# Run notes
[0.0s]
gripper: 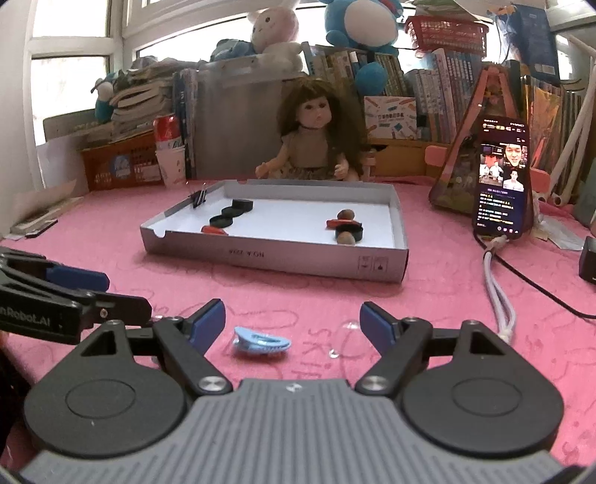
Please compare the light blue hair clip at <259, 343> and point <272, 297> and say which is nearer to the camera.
The light blue hair clip at <259, 343> is closer.

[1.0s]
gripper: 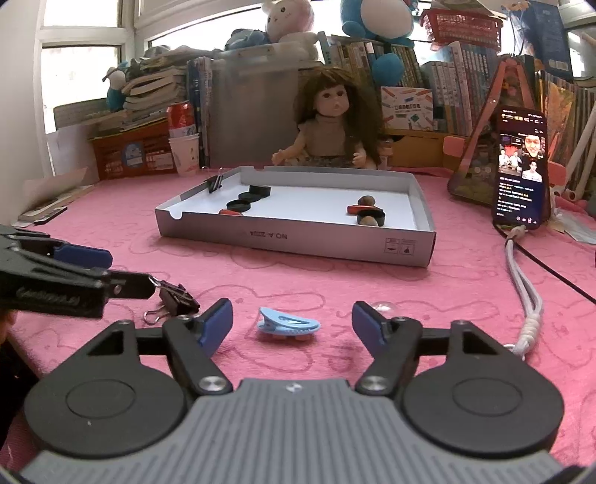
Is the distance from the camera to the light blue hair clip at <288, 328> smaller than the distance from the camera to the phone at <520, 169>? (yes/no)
Yes

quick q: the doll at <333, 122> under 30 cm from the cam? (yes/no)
No

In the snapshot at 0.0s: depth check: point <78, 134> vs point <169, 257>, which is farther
The farther one is point <78, 134>.

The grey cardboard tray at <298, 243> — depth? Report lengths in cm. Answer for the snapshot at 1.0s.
The camera is 25.8 cm from the grey cardboard tray at <298, 243>.

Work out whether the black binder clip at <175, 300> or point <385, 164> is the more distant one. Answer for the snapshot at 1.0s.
It's point <385, 164>.

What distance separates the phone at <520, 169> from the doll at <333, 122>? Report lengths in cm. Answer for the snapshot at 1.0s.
34.7 cm or so.

